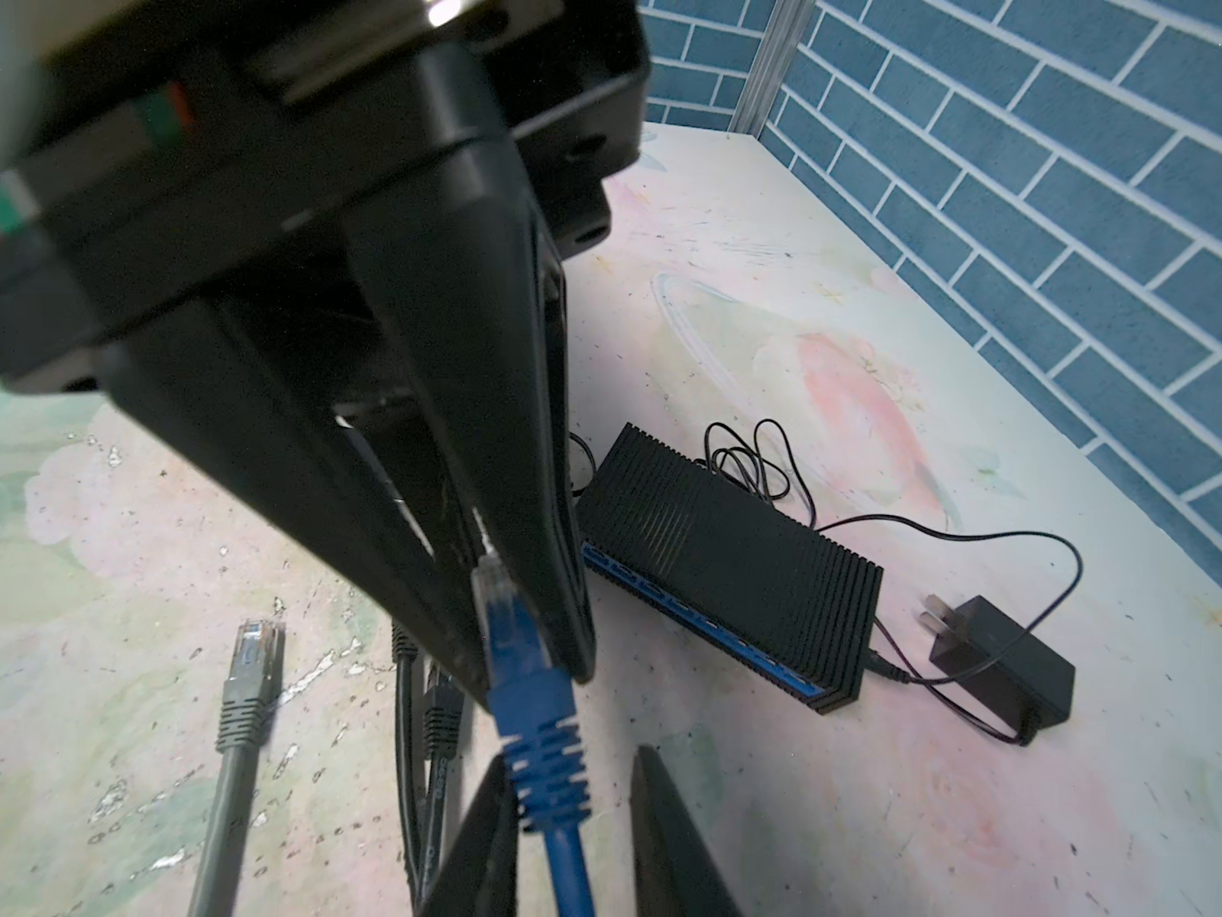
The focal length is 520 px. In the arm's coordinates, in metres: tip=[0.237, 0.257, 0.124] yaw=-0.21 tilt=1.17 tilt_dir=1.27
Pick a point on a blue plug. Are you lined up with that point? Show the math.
Blue plug: at (504, 627)
Spot straight below the gripper: (562, 775)
Error right in the picture ≈ -0.015 m
Error up in the picture ≈ 0.018 m
Picture right, in the arm's axes = (cos(yaw), sin(yaw)) = (cos(-0.21), sin(-0.21)) = (0.978, -0.208)
Picture up, in the arm's axes = (-sin(yaw), cos(yaw)) = (0.208, 0.978)
Move = error right * picture right + error up * picture up = -0.015 * (0.978, -0.208) + 0.018 * (0.208, 0.978) = (-0.011, 0.021) m
Target = tip + move = (0.237, 0.257) + (-0.011, 0.021) = (0.226, 0.278) m
Length of the move = sqrt((-0.011)^2 + 0.021^2) = 0.024 m
Lined up (within 0.02 m)? 0.024 >= 0.02, so no
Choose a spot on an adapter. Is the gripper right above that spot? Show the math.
Adapter: at (1004, 675)
Spot straight below the gripper: (562, 775)
Error right in the picture ≈ 0.232 m
Error up in the picture ≈ 0.068 m
Picture right, in the arm's axes = (cos(yaw), sin(yaw)) = (cos(-0.21), sin(-0.21)) = (0.978, -0.208)
Picture up, in the arm's axes = (-sin(yaw), cos(yaw)) = (0.208, 0.978)
Move = error right * picture right + error up * picture up = 0.232 * (0.978, -0.208) + 0.068 * (0.208, 0.978) = (0.241, 0.018) m
Target = tip + move = (0.237, 0.257) + (0.241, 0.018) = (0.478, 0.275) m
Length of the move = sqrt(0.241^2 + 0.018^2) = 0.242 m
Lined up (within 0.02 m)? 0.242 >= 0.02, so no
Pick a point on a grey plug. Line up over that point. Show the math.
Grey plug: at (250, 675)
Spot straight below the gripper: (562, 775)
Error right in the picture ≈ -0.092 m
Error up in the picture ≈ 0.048 m
Picture right, in the arm's axes = (cos(yaw), sin(yaw)) = (cos(-0.21), sin(-0.21)) = (0.978, -0.208)
Picture up, in the arm's axes = (-sin(yaw), cos(yaw)) = (0.208, 0.978)
Move = error right * picture right + error up * picture up = -0.092 * (0.978, -0.208) + 0.048 * (0.208, 0.978) = (-0.080, 0.066) m
Target = tip + move = (0.237, 0.257) + (-0.080, 0.066) = (0.157, 0.323) m
Length of the move = sqrt((-0.080)^2 + 0.066^2) = 0.104 m
Lined up before the move (within 0.02 m)? 0.104 >= 0.02, so no
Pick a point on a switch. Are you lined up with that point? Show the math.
Switch: at (725, 547)
Spot straight below the gripper: (562, 775)
Error right in the picture ≈ 0.097 m
Error up in the picture ≈ 0.111 m
Picture right, in the arm's axes = (cos(yaw), sin(yaw)) = (cos(-0.21), sin(-0.21)) = (0.978, -0.208)
Picture up, in the arm's axes = (-sin(yaw), cos(yaw)) = (0.208, 0.978)
Move = error right * picture right + error up * picture up = 0.097 * (0.978, -0.208) + 0.111 * (0.208, 0.978) = (0.118, 0.088) m
Target = tip + move = (0.237, 0.257) + (0.118, 0.088) = (0.355, 0.345) m
Length of the move = sqrt(0.118^2 + 0.088^2) = 0.147 m
Lined up (within 0.02 m)? 0.147 >= 0.02, so no
